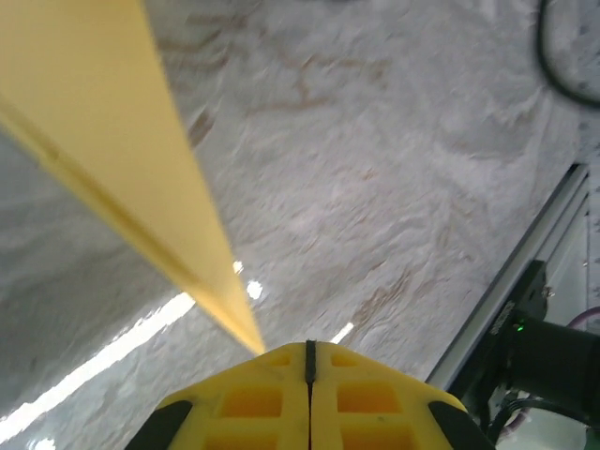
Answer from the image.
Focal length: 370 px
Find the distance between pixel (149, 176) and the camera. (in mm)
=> Pixel (149, 176) sits about 109 mm away.
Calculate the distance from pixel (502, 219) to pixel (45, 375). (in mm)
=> Close to 314 mm.
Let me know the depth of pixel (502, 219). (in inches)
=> Pixel (502, 219) sits about 11.9 in away.
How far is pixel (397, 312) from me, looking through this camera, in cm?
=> That's 20.9 cm.
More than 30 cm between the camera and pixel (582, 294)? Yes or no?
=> yes
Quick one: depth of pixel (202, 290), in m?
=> I'd say 0.125 m.
